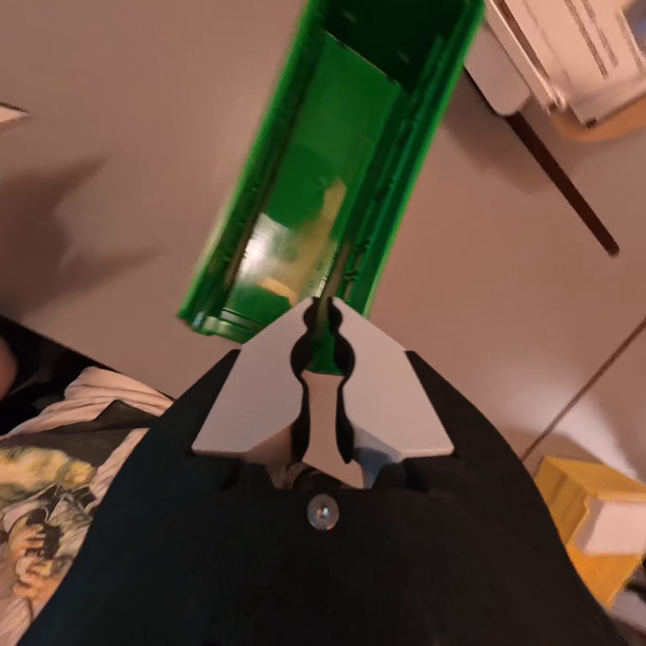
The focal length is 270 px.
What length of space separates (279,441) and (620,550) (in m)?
0.806

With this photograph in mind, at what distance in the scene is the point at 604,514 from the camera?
46.8 cm

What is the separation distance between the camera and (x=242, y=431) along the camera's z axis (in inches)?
2.67

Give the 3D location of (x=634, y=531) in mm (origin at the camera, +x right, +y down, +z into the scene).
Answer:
(568, 381, 495)

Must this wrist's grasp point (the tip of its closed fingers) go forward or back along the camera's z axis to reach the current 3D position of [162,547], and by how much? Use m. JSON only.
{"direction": "back", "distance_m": 0.108}

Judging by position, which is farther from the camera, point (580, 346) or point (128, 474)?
point (580, 346)

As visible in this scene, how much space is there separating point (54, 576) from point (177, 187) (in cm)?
42.6

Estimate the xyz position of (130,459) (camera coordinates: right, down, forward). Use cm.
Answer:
(-4.4, 3.1, 6.2)

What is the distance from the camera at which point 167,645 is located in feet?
0.119

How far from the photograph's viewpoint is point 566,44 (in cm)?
23.8

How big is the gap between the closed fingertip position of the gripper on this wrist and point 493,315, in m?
0.405

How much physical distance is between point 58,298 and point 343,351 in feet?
1.310

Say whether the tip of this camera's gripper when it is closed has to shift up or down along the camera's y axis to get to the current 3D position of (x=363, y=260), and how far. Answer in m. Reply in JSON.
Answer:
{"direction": "up", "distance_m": 0.031}

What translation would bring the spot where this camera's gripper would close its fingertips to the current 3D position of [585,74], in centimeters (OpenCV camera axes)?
(24.0, -21.2, 9.4)

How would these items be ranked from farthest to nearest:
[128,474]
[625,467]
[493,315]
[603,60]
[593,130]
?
[625,467] > [493,315] > [593,130] > [603,60] > [128,474]

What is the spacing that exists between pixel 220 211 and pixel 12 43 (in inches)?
9.08

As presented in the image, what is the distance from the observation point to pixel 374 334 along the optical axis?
102 millimetres

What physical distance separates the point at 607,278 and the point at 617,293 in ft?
0.141

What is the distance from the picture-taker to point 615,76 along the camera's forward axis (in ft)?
0.796

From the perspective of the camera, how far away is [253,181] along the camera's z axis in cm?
17.2

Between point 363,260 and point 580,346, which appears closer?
point 363,260

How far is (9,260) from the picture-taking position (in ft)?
1.011

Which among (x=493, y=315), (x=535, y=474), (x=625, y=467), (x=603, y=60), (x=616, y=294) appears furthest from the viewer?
(x=625, y=467)

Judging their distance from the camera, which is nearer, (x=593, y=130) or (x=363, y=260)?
(x=363, y=260)

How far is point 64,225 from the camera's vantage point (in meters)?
0.309

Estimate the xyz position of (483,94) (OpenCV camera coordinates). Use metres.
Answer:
(0.208, -0.295, 0.351)

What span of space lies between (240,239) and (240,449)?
0.179 meters
